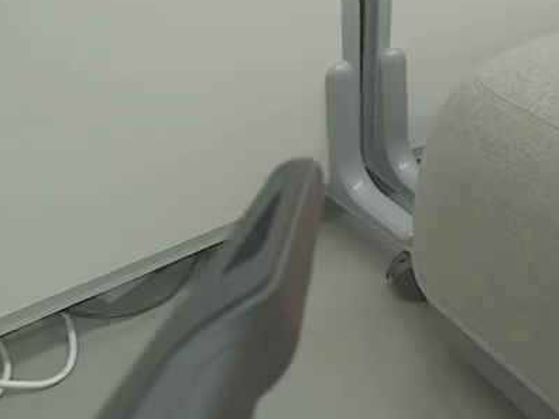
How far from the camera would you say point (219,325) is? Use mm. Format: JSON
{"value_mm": 83}

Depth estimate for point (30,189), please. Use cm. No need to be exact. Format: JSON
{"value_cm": 71}

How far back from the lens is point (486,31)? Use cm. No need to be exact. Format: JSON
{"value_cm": 91}

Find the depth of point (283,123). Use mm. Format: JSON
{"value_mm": 814}

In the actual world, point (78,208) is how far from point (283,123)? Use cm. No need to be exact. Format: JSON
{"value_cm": 23}

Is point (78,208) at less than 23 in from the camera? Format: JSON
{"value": false}

